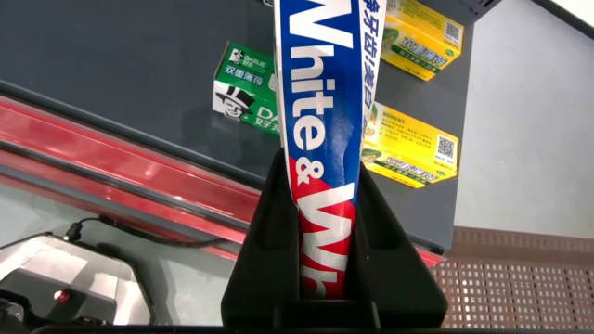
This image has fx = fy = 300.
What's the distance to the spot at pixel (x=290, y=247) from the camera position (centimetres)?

approx. 7.7 centimetres

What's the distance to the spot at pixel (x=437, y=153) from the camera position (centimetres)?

approx. 23.6 centimetres

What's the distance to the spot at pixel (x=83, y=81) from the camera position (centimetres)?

approx. 21.9 centimetres

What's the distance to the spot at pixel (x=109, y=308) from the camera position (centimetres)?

approx. 76.4 centimetres

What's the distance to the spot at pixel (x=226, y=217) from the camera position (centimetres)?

approx. 25.6 centimetres

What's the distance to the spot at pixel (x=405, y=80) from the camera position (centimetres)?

approx. 31.0 centimetres

